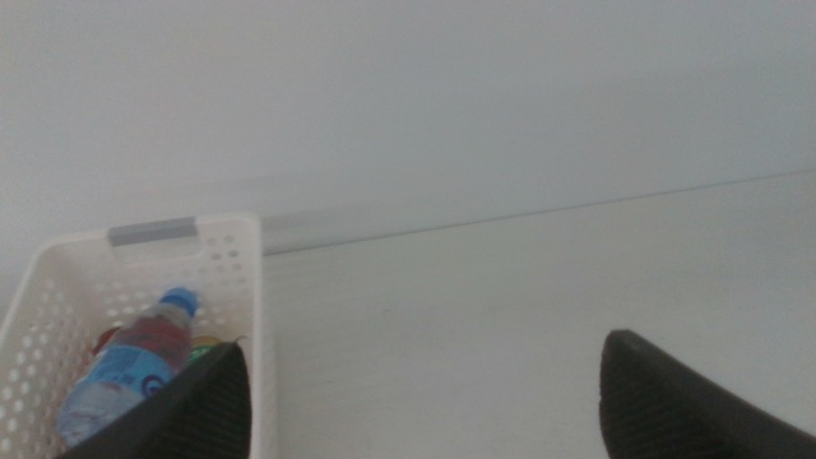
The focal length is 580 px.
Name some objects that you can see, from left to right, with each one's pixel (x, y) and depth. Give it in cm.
- white plastic basket: [77, 288], 50.9 cm
- plastic bottle: [147, 352], 43.7 cm

